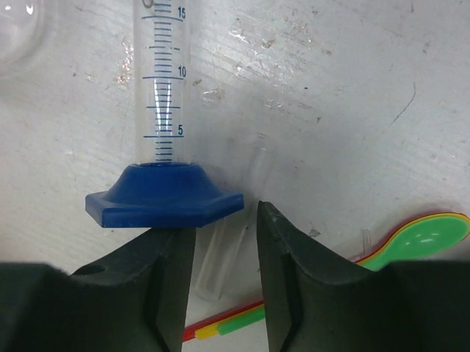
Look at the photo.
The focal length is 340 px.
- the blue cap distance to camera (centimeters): 11.1
